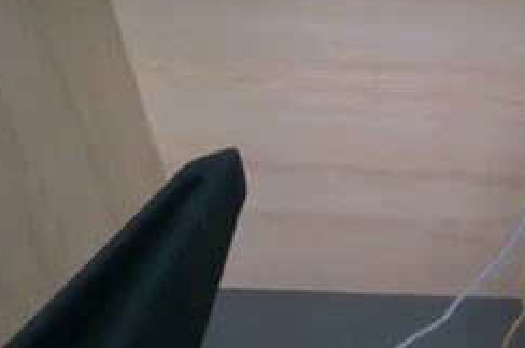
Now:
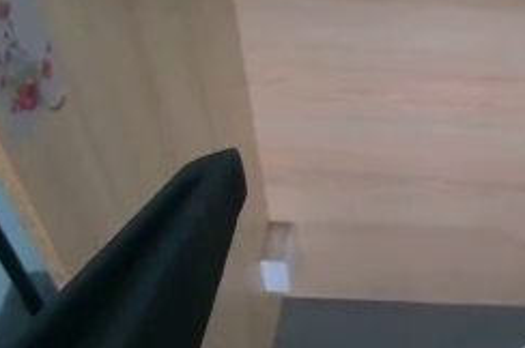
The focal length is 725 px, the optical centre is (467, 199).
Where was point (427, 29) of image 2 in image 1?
[298, 15]
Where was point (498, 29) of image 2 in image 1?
[369, 14]
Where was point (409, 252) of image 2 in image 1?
[317, 240]
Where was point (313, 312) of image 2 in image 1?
[226, 301]
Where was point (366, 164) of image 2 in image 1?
[260, 152]
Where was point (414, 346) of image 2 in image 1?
[325, 335]
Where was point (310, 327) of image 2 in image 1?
[223, 316]
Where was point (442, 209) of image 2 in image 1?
[342, 197]
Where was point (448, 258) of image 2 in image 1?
[357, 247]
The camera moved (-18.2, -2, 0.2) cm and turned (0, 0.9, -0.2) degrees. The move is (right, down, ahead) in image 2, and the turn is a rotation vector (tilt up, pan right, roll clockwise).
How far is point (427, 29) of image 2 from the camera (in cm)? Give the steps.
Match in image 1: (298, 15)
Lens distortion: small
Corrected for the turn = (298, 15) rotated by (0, -0.9, 0.2) degrees = (287, 14)
Disparity in x = 287 - 427 = -140 px
Pixels from centre = 287 - 467 = -180 px
Depth = (focal length × move right - pixels from centre × move ahead) / disparity = (725 × (-18.2) - (-180) × 0.2) / (-140) = (-13195 - (-36)) / (-140) = -13159 / (-140) = 94.0 cm
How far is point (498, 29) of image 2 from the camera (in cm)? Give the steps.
Match in image 1: (369, 14)
Lens distortion: small
Corrected for the turn = (369, 14) rotated by (0, -0.9, 0.2) degrees = (358, 13)
Disparity in x = 358 - 498 = -140 px
Pixels from centre = 358 - 467 = -109 px
Depth = (focal length × move right - pixels from centre × move ahead) / disparity = (725 × (-18.2) - (-109) × 0.2) / (-140) = (-13195 - (-21.8)) / (-140) = -13173.2 / (-140) = 94.1 cm
